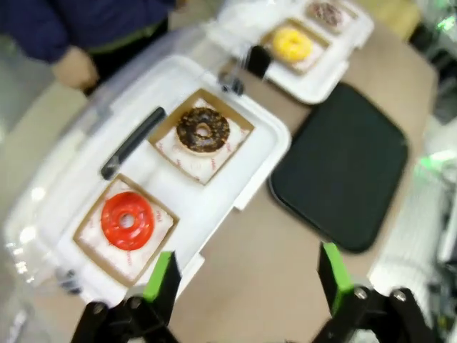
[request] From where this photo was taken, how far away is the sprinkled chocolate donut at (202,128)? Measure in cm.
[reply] Approximately 44.3 centimeters.
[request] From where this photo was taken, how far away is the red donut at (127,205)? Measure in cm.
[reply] Approximately 38.0 centimeters.
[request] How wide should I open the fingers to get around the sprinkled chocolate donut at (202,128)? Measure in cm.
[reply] Approximately 8.8 centimeters.
